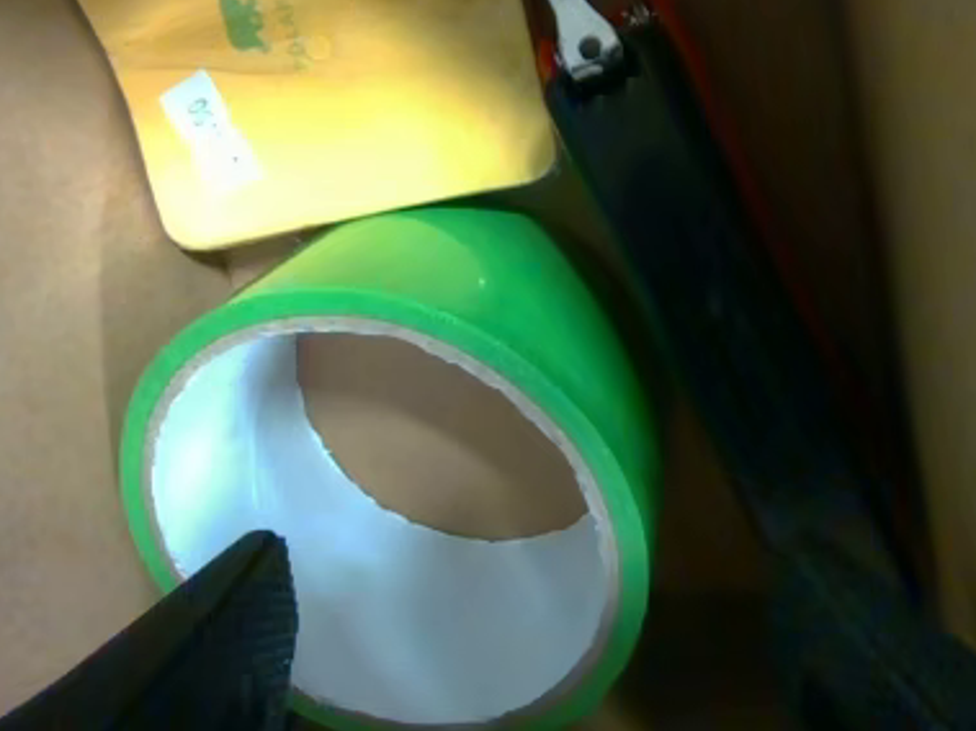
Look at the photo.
the tape roll near 469,631 distance (gripper tips) (cm)	7.5
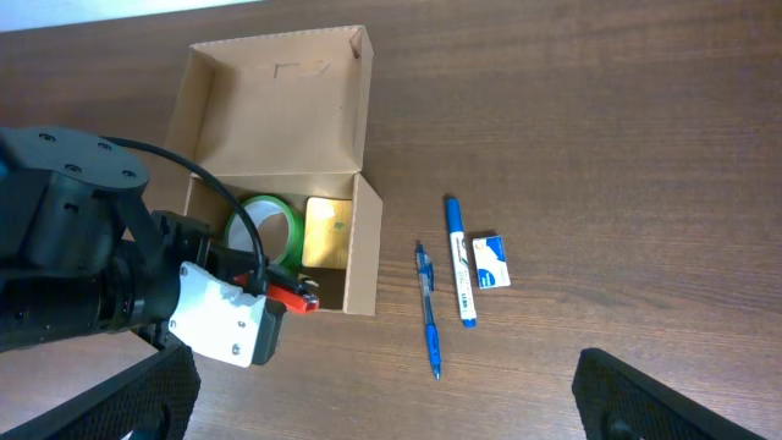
the marker near 468,313 distance (gripper tips) (cm)	33.5
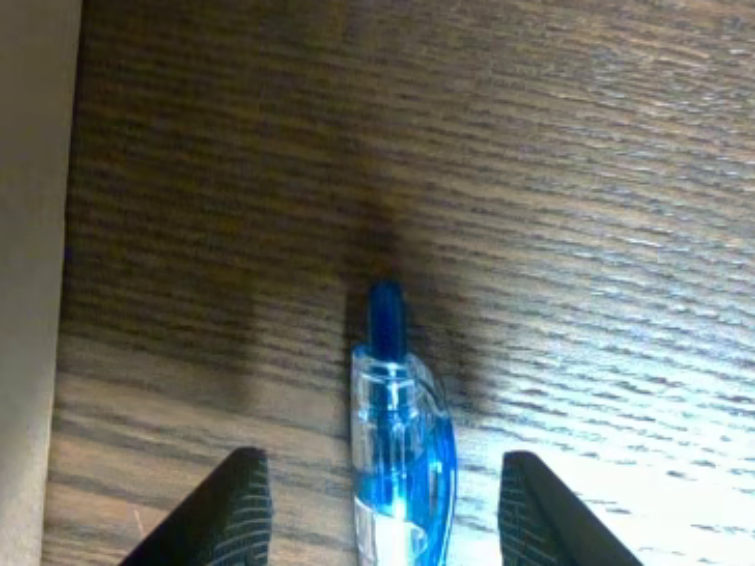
the pen near 403,440 distance (gripper tips) (cm)	1.0
